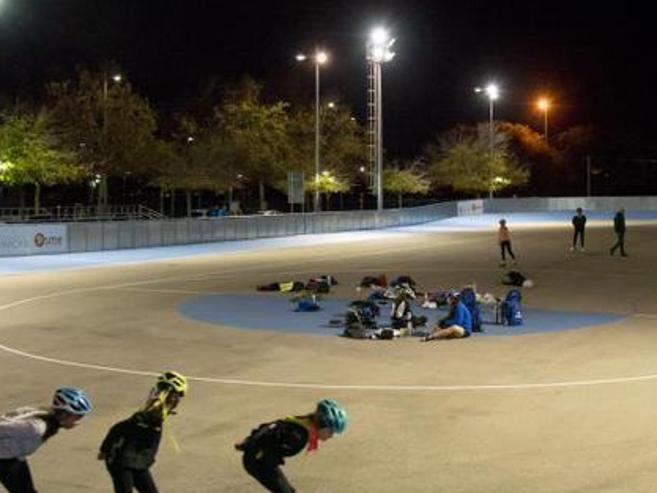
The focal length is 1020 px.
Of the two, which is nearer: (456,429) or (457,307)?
(456,429)

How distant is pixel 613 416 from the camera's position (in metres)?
11.7

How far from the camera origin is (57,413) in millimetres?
6770

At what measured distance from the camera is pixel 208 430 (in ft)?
37.2

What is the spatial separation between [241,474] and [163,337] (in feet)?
29.9

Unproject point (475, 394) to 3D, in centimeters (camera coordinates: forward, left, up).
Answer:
(1319, -190, -191)

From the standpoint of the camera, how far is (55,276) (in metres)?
30.7

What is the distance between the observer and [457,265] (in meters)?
34.5

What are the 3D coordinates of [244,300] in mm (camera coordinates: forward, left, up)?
(24415, 1953, -1255)

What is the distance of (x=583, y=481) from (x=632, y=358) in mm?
7081

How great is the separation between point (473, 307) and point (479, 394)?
5765mm

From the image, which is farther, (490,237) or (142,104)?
(142,104)

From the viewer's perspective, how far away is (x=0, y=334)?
18855 millimetres

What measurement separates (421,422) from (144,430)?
5.33m

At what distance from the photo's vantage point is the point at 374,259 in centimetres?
3773

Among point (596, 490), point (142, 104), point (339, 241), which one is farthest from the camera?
point (142, 104)

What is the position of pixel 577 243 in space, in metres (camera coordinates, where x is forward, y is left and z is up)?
(42.94, -10.60, 0.12)

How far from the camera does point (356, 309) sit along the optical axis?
20.0 meters

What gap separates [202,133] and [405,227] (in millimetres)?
17607

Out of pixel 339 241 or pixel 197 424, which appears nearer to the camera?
pixel 197 424

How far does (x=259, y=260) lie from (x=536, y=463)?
27.6 m

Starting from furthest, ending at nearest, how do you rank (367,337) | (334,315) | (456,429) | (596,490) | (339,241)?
(339,241) → (334,315) → (367,337) → (456,429) → (596,490)

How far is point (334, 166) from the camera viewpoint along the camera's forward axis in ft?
259
